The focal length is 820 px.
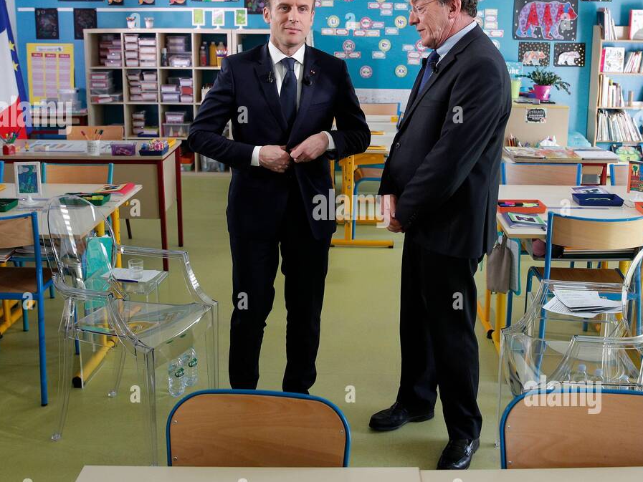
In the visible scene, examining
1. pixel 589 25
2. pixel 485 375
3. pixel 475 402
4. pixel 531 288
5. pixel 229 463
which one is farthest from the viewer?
pixel 589 25

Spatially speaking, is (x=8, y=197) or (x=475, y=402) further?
(x=8, y=197)

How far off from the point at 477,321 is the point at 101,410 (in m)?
2.22

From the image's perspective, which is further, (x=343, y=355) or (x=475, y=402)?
(x=343, y=355)

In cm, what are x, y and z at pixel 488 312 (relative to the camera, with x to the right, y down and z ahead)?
(97, 42, 474)

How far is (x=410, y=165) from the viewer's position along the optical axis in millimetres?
3094

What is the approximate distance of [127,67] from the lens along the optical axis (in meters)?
9.13

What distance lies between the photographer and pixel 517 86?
337 inches

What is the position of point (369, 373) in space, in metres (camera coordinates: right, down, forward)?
(0.25, 0.68, 4.18)

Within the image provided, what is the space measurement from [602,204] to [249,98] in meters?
2.21

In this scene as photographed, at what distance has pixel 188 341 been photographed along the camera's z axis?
3719mm

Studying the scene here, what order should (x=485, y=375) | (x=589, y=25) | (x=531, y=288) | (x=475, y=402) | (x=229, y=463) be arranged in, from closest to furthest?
1. (x=229, y=463)
2. (x=475, y=402)
3. (x=485, y=375)
4. (x=531, y=288)
5. (x=589, y=25)

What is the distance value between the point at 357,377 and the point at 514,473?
7.56 feet

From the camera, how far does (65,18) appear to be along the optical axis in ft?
30.5

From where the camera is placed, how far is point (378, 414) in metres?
3.60

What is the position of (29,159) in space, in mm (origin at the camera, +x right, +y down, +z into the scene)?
(-2086, -583, 5925)

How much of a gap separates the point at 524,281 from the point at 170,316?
2865 mm

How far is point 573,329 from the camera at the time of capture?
4.44 metres

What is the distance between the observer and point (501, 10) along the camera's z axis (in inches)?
352

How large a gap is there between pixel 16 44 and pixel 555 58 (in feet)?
19.8

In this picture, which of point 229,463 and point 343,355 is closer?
point 229,463

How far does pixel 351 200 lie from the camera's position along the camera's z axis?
6512mm

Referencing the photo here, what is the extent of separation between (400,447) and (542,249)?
1.36 meters
